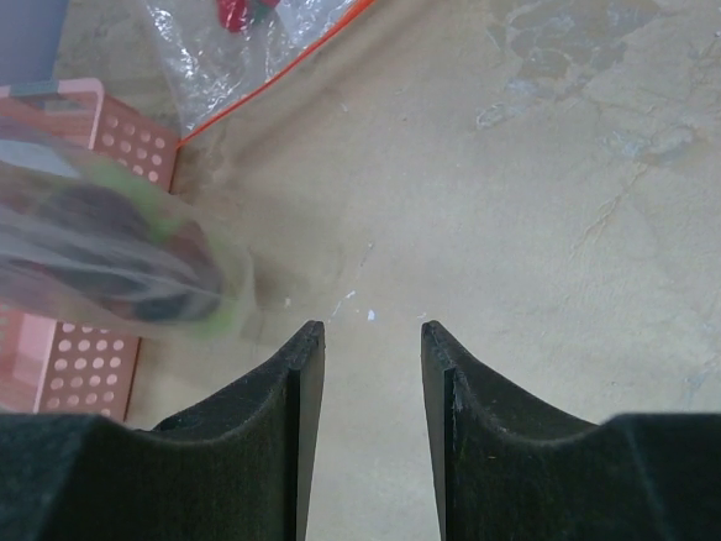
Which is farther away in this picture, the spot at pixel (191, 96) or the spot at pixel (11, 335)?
spot at pixel (11, 335)
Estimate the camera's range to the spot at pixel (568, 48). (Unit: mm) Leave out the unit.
289
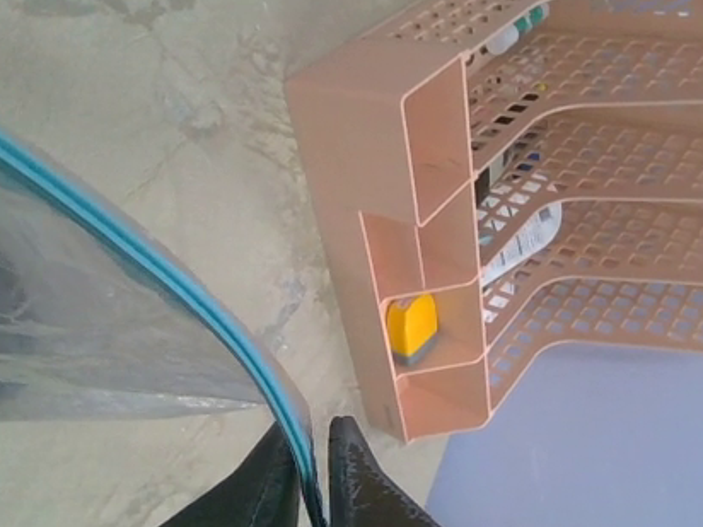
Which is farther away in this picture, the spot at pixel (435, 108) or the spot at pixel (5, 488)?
spot at pixel (435, 108)
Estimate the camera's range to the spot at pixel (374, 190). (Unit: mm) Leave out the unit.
411
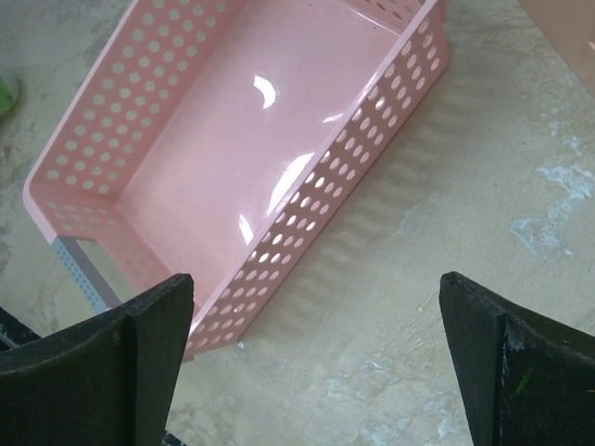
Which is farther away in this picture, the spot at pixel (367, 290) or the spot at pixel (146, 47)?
spot at pixel (146, 47)
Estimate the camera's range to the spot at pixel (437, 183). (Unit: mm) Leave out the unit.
284
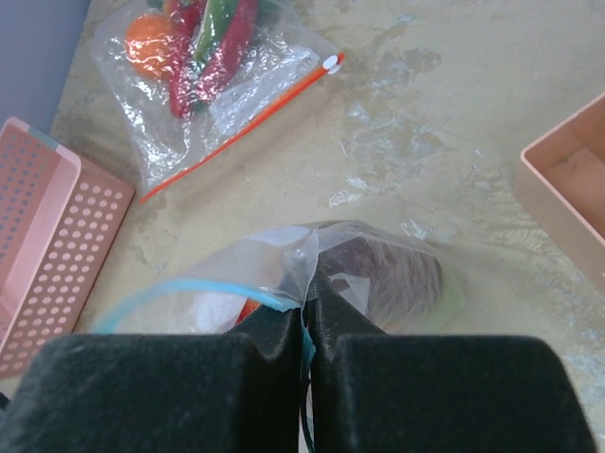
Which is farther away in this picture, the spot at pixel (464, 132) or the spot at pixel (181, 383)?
spot at pixel (464, 132)
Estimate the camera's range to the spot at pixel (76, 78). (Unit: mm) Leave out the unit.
602
